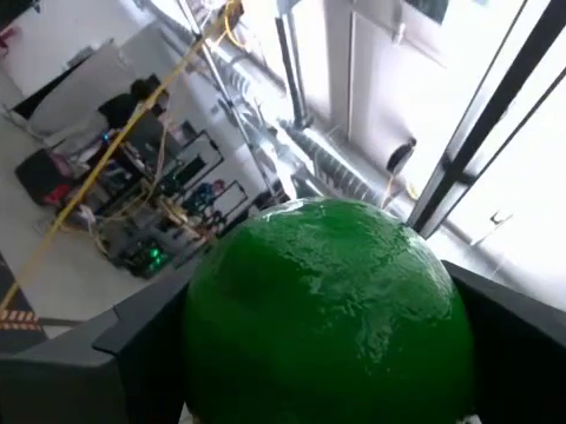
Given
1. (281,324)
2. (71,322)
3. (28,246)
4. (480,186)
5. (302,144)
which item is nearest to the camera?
(281,324)

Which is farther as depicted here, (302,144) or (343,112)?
(302,144)

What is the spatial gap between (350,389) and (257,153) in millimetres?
5460

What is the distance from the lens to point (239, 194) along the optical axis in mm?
5521

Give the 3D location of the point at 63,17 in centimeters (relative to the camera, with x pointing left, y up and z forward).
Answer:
(283.3, 251.4, 486.8)

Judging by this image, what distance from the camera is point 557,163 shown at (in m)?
2.41

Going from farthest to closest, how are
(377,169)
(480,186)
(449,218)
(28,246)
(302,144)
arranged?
(302,144), (377,169), (449,218), (480,186), (28,246)

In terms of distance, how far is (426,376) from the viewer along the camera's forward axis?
0.07 metres

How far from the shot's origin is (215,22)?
4.32 meters

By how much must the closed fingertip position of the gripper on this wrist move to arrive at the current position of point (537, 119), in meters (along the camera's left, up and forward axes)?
(-1.518, 0.577, 2.182)

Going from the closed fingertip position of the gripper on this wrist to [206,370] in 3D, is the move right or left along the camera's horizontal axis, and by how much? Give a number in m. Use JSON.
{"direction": "left", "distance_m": 0.024}

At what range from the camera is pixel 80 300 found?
2997 millimetres

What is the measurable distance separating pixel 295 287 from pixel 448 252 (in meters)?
4.35

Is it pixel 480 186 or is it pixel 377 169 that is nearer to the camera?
pixel 480 186

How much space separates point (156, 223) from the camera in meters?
4.66

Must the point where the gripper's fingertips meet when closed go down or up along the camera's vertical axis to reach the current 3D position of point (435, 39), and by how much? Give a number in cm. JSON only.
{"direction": "up", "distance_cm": 115.3}

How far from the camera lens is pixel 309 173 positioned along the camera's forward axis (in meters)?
5.27

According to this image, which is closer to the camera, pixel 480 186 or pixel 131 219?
pixel 480 186

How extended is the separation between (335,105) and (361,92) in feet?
2.06

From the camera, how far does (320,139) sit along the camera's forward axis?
463.3 centimetres

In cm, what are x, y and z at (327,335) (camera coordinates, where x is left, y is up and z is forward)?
(-0.8, -2.2, 6.7)

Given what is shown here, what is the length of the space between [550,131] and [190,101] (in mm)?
4307

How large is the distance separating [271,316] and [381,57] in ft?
10.98

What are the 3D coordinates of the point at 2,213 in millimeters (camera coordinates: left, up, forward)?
(2203, -14, 2957)

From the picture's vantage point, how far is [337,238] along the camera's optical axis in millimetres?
77

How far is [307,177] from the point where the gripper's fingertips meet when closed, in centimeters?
528.8

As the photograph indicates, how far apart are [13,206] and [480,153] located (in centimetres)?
348.0
